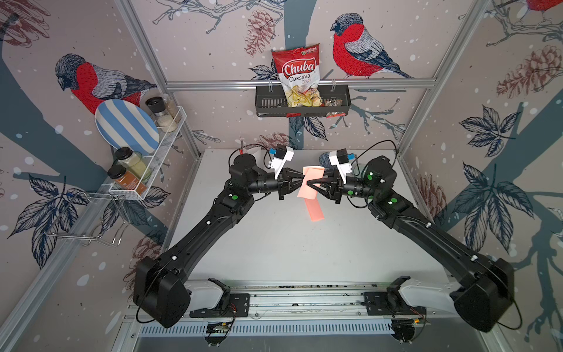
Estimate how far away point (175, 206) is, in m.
1.07
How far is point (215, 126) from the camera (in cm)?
116.3
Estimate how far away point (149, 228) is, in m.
0.88
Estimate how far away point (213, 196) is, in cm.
105.0
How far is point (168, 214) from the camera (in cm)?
100.4
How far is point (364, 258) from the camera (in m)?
0.87
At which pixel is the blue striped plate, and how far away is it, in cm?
(136, 130), 75.3 cm
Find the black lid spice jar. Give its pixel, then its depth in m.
(165, 123), 0.842 m
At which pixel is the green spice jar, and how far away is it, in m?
(133, 162), 0.656 m
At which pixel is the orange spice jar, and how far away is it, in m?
(129, 181), 0.634 m
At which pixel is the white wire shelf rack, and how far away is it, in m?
(149, 174), 0.723 m
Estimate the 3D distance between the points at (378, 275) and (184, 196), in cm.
97.2
